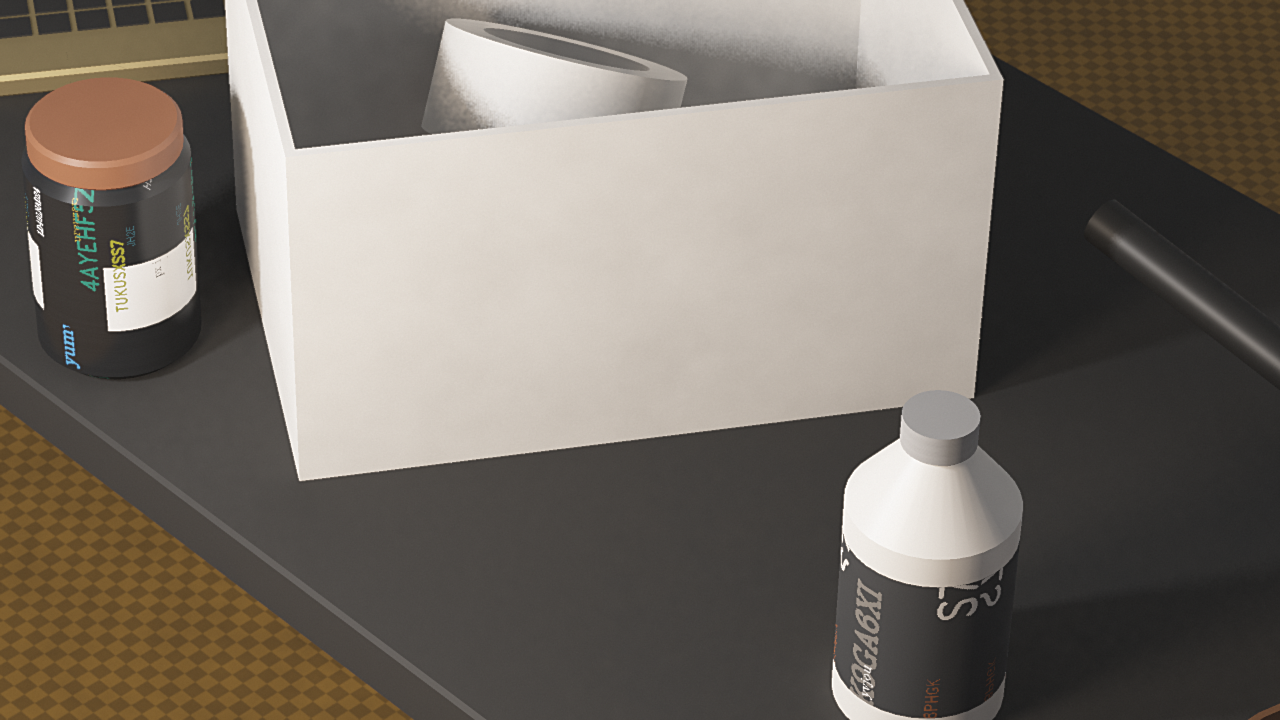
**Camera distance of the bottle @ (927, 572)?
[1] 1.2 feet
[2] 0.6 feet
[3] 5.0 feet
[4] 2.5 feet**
3

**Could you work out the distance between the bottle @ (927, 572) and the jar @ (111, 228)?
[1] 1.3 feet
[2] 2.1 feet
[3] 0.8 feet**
1

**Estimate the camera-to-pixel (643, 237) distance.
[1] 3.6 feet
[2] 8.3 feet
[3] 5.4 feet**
3

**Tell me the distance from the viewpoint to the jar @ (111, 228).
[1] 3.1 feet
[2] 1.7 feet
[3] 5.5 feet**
3

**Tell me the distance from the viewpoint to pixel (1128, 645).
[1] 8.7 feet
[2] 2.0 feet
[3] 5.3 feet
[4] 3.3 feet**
3

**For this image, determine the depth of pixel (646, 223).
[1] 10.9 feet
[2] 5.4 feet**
2

